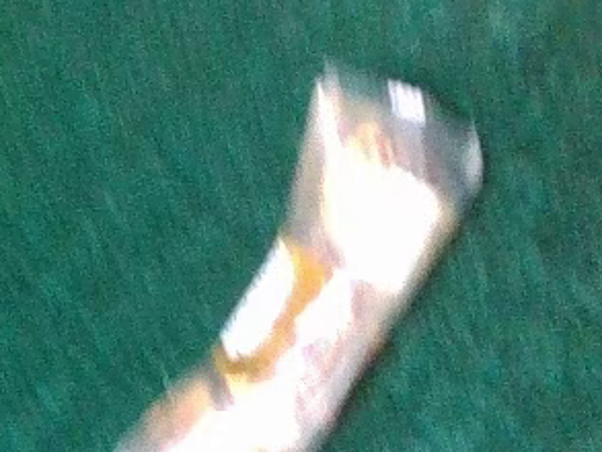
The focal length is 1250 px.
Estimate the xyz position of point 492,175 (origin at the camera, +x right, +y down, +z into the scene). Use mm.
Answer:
(51, -13, 350)

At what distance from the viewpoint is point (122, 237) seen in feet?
1.15

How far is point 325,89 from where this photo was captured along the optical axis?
31.1 centimetres

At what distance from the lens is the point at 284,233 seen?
0.34m

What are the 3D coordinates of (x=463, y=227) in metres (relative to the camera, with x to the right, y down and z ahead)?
(0.044, 0.001, 0.351)

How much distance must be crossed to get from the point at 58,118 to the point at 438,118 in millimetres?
104

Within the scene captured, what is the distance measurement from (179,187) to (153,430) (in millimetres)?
69

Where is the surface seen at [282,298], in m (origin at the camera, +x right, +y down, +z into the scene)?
(-0.005, 0.019, 0.328)

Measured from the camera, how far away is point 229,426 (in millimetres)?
317

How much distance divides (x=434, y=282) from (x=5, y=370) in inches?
4.94

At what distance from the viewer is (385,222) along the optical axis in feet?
1.04

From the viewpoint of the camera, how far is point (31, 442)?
0.36 m

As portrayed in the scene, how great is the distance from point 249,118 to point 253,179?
17 millimetres

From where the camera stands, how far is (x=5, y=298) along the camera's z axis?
0.35 meters

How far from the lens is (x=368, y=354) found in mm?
355

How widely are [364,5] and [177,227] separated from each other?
78mm

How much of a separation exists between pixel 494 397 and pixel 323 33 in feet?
0.37

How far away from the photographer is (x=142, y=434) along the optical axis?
1.081ft
